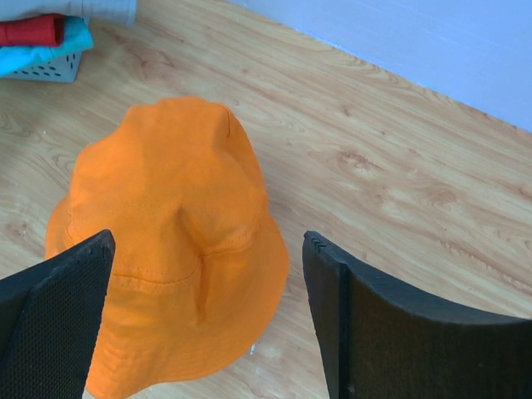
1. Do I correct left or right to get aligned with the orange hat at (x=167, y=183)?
left
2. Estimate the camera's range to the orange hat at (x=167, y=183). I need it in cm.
20.9
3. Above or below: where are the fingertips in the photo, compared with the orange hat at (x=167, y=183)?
below
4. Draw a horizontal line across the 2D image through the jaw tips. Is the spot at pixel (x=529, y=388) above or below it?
below
